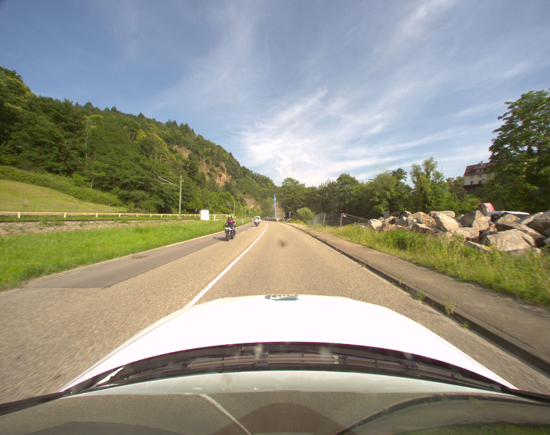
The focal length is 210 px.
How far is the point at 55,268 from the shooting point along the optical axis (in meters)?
5.60

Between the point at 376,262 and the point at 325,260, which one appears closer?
the point at 376,262

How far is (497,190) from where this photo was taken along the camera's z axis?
25.5 metres

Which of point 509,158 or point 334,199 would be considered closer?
point 509,158

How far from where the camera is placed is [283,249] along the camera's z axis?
9.74 meters

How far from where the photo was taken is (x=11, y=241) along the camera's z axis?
27.3 ft

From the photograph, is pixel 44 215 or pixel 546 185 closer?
pixel 546 185

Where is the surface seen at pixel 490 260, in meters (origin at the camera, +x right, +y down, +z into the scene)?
(5.07, 1.05, 4.93)

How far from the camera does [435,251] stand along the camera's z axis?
20.0 feet

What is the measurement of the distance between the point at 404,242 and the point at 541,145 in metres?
24.6

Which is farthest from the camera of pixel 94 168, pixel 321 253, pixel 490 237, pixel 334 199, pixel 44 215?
pixel 334 199

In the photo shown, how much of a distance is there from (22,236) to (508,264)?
63.2 ft

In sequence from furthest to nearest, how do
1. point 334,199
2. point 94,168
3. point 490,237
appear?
point 334,199 > point 94,168 > point 490,237

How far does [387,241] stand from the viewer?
9.47m

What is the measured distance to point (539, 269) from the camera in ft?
13.5

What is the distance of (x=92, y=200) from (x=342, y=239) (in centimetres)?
4802

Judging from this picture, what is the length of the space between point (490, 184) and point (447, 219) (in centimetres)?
1789

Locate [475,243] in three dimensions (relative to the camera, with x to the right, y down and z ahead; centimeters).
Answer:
(604, 81, 632)

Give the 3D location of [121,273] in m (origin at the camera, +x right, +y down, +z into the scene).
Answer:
(-4.45, 1.60, 5.81)

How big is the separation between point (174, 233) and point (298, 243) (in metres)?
9.21

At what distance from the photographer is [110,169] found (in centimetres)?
4845

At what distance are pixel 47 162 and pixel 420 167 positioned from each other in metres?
71.1

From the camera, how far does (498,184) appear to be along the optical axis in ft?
67.5
